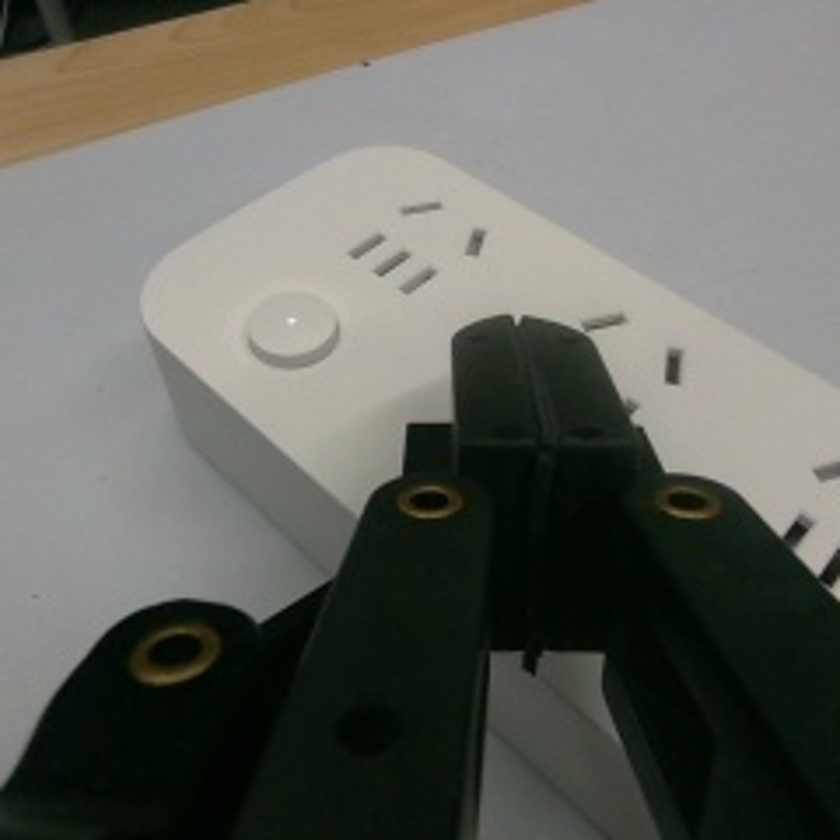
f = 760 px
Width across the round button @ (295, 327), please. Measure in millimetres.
14
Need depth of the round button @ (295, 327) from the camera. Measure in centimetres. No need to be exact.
12
